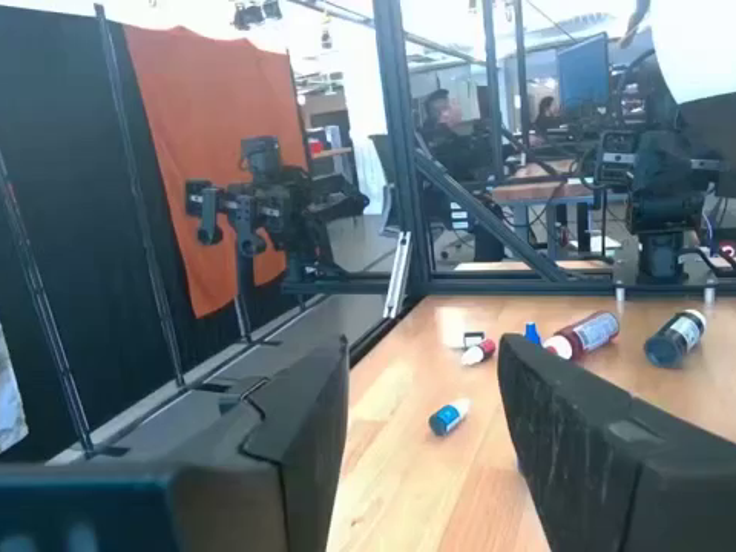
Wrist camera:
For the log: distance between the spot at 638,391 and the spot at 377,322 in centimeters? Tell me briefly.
Best guess: 39 centimetres.

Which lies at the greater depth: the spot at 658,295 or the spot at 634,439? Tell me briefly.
I think the spot at 658,295.

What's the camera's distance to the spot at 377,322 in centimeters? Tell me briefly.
Roughly 75 centimetres from the viewpoint.

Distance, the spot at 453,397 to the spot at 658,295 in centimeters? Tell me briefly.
My estimate is 38 centimetres.

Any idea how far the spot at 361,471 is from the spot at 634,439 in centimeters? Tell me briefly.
Just about 38 centimetres.

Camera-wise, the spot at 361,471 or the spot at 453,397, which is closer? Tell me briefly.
the spot at 361,471

